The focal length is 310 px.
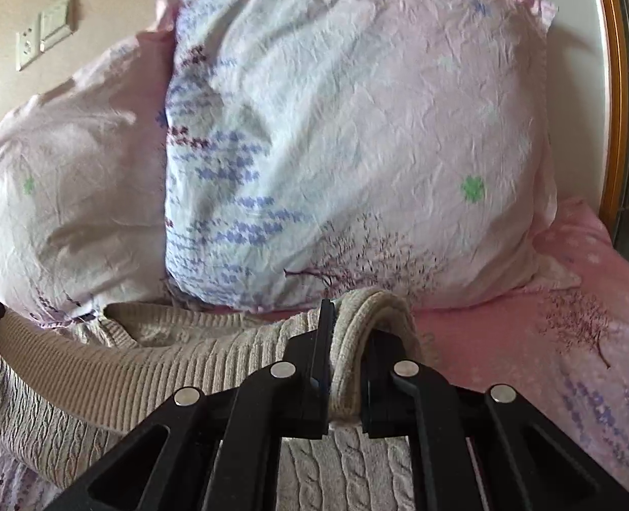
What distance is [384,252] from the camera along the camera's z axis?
0.25m

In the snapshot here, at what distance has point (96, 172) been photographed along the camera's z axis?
0.874 ft

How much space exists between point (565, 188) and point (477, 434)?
1.650 feet

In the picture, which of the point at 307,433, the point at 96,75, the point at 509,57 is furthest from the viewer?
the point at 96,75

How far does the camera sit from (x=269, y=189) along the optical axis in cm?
25.6

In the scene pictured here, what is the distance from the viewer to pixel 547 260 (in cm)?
30.6

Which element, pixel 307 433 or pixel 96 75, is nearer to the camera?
pixel 307 433

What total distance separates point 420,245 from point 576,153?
38.0 centimetres

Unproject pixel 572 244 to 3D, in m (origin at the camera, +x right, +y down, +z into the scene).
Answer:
(0.358, -0.007, 0.328)

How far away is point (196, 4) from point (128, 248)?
28.3cm

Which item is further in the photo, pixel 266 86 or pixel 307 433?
pixel 266 86

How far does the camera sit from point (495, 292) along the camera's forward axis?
0.28 metres

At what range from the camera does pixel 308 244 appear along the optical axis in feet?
0.86

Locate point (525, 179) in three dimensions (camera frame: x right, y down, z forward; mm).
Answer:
(197, -69, 237)

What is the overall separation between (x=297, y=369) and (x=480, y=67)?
0.28 metres

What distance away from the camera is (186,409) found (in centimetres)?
6.6

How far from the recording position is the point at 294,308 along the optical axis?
0.31 metres
